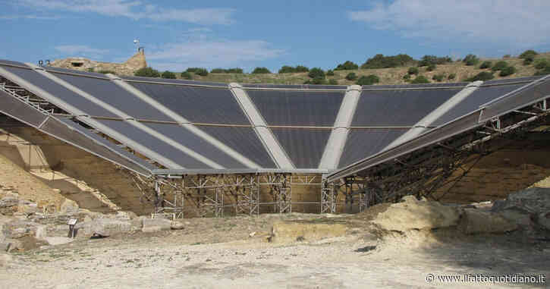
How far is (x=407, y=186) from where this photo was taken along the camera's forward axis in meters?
25.5

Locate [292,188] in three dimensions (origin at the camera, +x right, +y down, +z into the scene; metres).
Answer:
(1.04, 2.61, 32.12)

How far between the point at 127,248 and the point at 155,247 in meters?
0.84

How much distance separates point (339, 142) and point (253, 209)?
6116mm

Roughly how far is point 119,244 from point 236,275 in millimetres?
7275

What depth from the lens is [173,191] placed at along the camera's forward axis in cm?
2519

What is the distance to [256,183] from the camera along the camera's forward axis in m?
28.2

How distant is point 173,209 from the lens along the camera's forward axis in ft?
83.4

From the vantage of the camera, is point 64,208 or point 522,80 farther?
point 522,80

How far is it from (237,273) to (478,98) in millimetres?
23888

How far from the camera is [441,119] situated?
96.1 ft

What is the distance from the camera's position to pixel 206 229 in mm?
19562

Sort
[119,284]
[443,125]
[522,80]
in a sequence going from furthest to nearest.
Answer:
[522,80], [443,125], [119,284]

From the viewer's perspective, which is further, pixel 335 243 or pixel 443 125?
pixel 443 125

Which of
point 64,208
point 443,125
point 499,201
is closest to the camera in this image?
point 499,201

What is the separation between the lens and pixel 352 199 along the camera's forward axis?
2756cm

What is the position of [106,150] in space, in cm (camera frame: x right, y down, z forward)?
(-758, 27, 2434)

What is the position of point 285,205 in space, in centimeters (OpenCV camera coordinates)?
(58, 333, 2934)

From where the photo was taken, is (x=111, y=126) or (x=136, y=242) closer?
(x=136, y=242)

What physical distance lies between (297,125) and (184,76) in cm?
4207

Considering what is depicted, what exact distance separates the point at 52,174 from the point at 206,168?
9270 millimetres

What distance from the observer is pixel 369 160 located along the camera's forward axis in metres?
24.8

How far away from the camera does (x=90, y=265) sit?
502 inches
